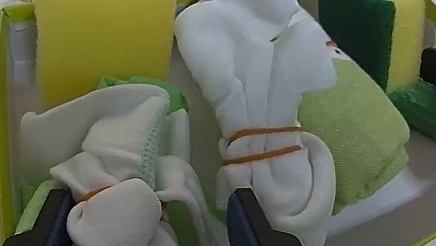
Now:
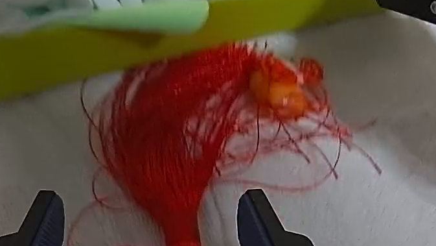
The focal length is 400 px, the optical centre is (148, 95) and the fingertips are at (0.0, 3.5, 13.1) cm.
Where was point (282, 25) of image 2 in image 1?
[416, 242]
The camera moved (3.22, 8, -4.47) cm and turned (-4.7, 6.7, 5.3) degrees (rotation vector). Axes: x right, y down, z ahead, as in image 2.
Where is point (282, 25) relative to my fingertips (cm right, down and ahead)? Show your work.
Same point in image 1: (416, 242)
Lens distortion: too large to triangulate
Depth by eye ~ 19.7 cm
Right of the camera ~ 7.0 cm
Down from the camera ~ -3.6 cm
Offset = (right, down, depth) - fingertips = (7.0, -3.6, 19.7) - (0.0, 3.5, 13.1) = (7.0, -7.1, 6.6) cm
Would closing now pinch that exact spot? no
